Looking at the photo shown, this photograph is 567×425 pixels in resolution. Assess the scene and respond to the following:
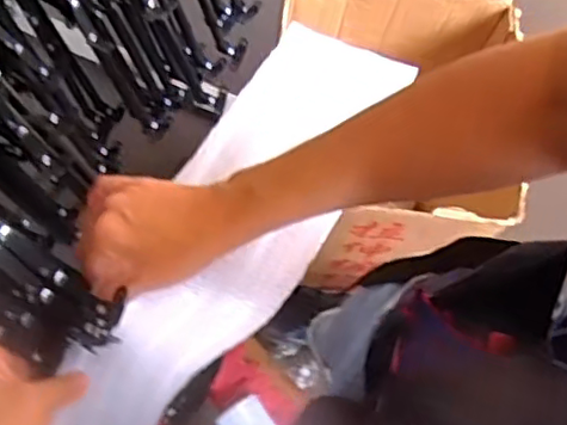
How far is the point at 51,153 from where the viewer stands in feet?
1.741

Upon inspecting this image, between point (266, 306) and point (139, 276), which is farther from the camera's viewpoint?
point (266, 306)

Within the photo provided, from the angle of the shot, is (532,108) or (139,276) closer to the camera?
(532,108)

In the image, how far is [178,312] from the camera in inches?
18.62

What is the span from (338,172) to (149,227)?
0.112 m

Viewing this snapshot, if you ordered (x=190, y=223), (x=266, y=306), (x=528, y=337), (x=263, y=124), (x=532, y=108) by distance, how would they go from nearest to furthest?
(x=528, y=337)
(x=532, y=108)
(x=190, y=223)
(x=266, y=306)
(x=263, y=124)

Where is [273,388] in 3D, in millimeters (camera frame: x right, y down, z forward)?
(-14, 253, 1035)

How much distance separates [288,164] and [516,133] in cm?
12.4

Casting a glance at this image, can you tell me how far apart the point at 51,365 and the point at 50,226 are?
24.9 centimetres

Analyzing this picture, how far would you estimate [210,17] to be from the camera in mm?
699

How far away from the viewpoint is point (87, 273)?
1.450 ft

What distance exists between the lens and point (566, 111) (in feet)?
1.183

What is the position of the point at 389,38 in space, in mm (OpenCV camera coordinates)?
(143, -234, 985)

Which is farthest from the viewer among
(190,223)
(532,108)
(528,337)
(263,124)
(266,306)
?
(263,124)

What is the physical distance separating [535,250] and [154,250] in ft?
0.678

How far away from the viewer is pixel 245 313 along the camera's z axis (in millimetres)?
478

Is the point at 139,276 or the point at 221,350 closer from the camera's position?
the point at 139,276

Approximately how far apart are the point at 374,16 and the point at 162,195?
596 mm

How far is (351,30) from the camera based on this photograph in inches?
38.20

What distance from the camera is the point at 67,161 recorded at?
0.554 metres

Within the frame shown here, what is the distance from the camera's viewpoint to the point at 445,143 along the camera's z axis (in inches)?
14.91

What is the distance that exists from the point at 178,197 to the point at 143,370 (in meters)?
0.137

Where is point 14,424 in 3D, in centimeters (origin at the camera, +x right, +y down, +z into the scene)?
(-13.8, 10.9, 36.3)
